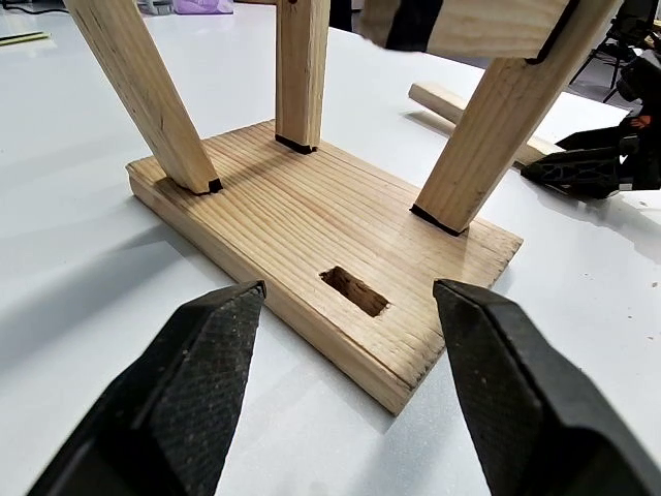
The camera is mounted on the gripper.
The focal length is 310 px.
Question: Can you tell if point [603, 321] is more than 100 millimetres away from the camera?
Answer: Yes.

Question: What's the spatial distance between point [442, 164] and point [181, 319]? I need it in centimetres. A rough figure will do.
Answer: Approximately 18 centimetres.

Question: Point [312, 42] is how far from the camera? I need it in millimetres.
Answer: Point [312, 42] sits about 221 millimetres away.

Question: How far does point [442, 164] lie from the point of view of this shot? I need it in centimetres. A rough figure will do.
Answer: Roughly 19 centimetres.

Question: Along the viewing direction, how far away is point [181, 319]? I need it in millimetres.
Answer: I'd say 67 millimetres.

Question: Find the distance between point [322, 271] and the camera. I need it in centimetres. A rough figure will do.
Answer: Depth: 17 centimetres.

